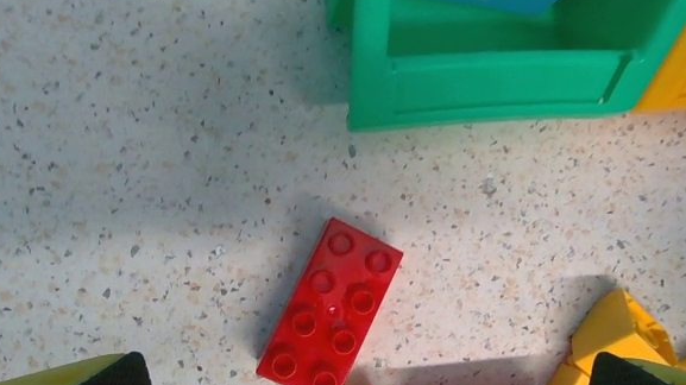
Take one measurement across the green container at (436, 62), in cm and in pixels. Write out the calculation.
True span ≈ 12.9 cm
Opposite edges: (344, 27), (683, 27)
Span in pixels = 683 - 344 = 339 px
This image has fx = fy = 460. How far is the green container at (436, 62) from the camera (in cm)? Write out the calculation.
Distance = focal length * true span / span in pixels = 460 * 12.9 / 339 = 17.5 cm
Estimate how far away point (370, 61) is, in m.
0.152
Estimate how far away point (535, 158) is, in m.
0.215
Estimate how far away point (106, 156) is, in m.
0.179
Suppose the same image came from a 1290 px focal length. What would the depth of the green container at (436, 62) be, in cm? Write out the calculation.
Distance = focal length * true span / span in pixels = 1290 * 12.9 / 339 = 49.1 cm
